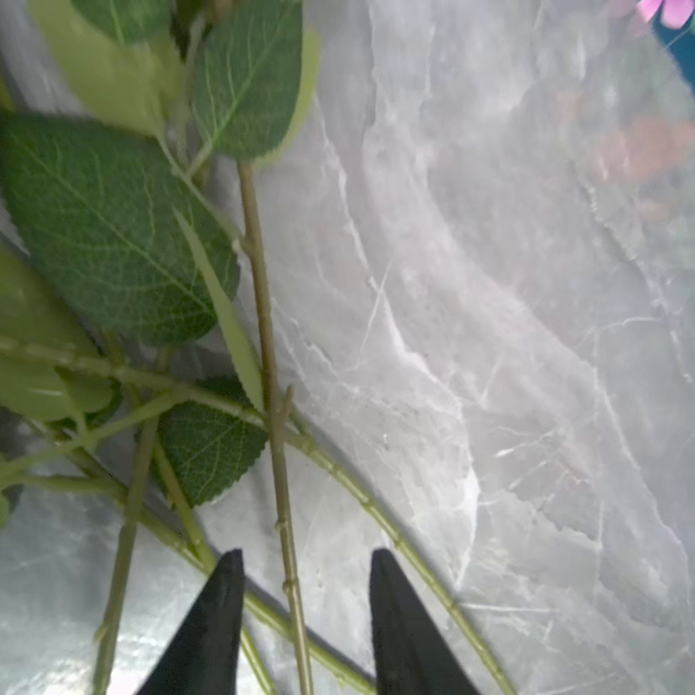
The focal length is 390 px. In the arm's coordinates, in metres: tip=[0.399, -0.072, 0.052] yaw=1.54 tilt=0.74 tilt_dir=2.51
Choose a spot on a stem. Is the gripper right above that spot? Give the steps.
Stem: at (278, 481)
Going straight down, the gripper lands at: (265, 527)
Gap right in the picture ≈ 0.002 m
Gap up in the picture ≈ 0.015 m
Picture right, in the arm's axes = (cos(yaw), sin(yaw)) = (cos(1.54), sin(1.54)) = (0.031, 1.000)
Picture up, in the arm's axes = (-sin(yaw), cos(yaw)) = (-1.000, 0.031)
Move = gap right × picture right + gap up × picture up = 0.002 × (0.031, 1.000) + 0.015 × (-1.000, 0.031) = (-0.015, 0.002) m
Target = tip + move = (0.399, -0.072) + (-0.015, 0.002) = (0.384, -0.070) m
Distance to move = √((-0.015)² + 0.002²) = 0.015 m
Lined up (within 0.02 m)? 0.015 < 0.02, so yes
